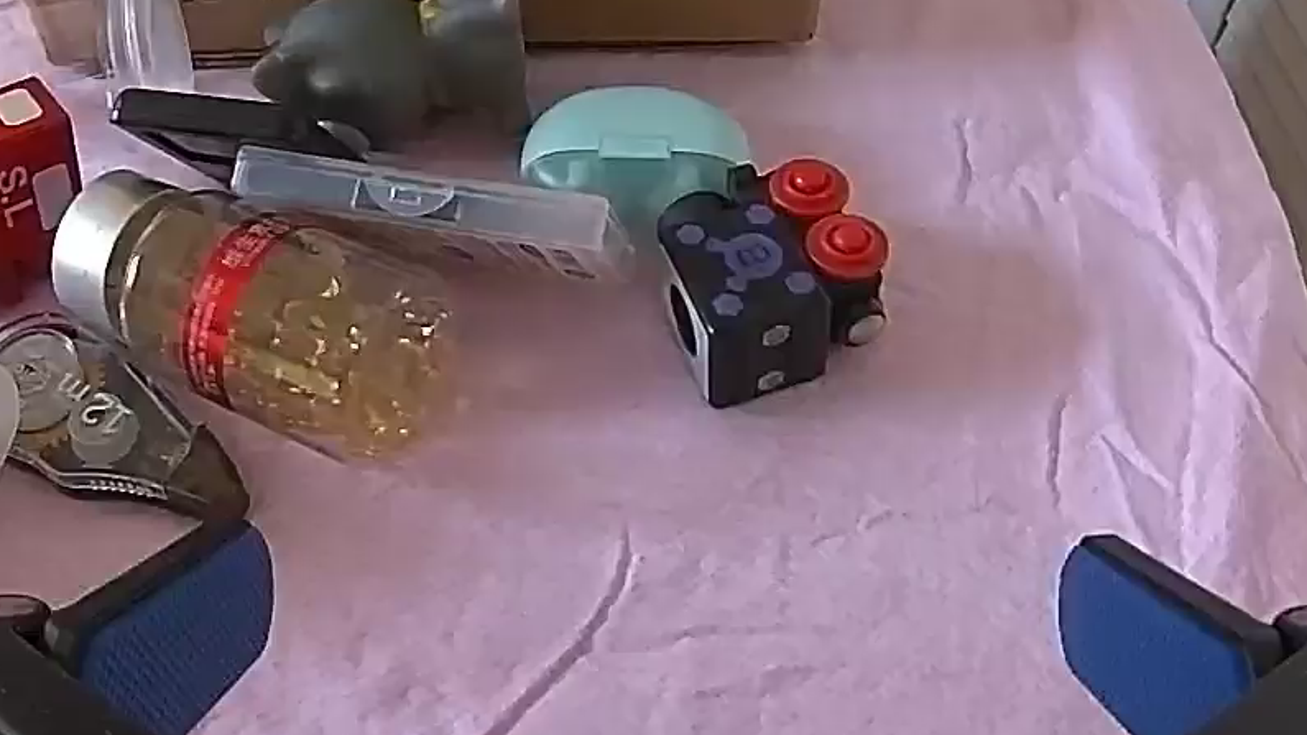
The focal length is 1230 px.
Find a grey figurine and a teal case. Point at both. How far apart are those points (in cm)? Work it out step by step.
Grey figurine: pixel (400, 56), depth ≈ 31.3 cm
Teal case: pixel (630, 147), depth ≈ 30.9 cm
Difference across the image ≈ 6.5 cm
Depth difference = 31.3 − 30.9 = 0.4 cm
Distance = √(difference across the image² + depth difference²) = √(6.5² + 0.4²) = 6.5 cm
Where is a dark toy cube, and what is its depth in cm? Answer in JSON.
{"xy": [778, 286], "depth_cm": 26.9}
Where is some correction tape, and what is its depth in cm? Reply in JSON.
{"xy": [120, 434], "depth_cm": 25.6}
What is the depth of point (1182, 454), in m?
0.266
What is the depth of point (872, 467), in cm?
26.9
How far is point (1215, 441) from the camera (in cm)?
26.5
